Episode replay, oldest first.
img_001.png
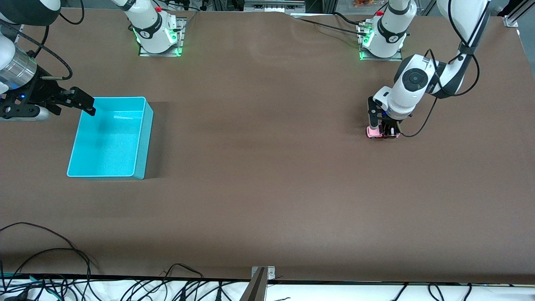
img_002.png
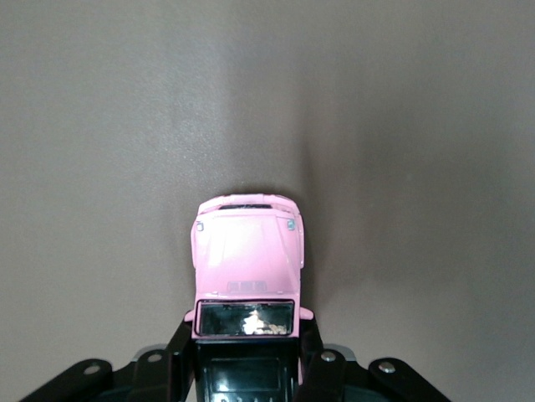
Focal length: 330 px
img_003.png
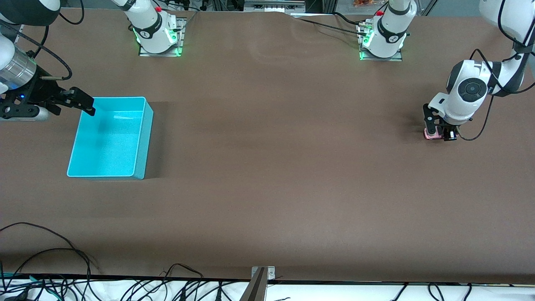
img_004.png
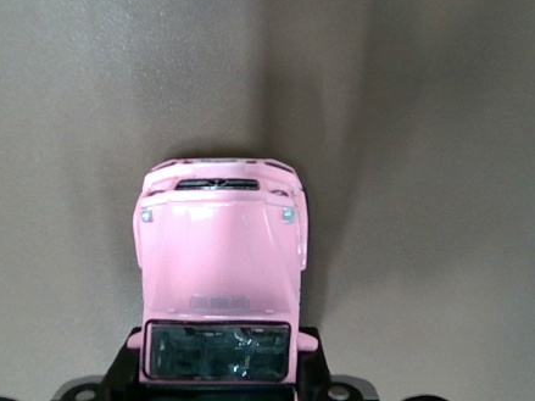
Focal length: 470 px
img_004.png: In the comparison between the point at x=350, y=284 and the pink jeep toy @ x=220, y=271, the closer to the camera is the pink jeep toy @ x=220, y=271.
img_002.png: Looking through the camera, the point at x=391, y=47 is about 15 centimetres away.
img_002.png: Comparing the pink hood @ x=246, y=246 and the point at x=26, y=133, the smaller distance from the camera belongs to the pink hood @ x=246, y=246.
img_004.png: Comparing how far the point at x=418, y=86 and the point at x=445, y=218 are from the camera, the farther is the point at x=445, y=218.
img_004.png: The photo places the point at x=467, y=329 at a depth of 19 centimetres.
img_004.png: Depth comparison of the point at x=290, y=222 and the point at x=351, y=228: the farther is the point at x=351, y=228.
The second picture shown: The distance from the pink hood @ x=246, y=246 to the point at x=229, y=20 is 10 centimetres.
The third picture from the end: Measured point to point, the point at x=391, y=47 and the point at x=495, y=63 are 5 centimetres apart.
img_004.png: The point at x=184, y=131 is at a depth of 15 centimetres.
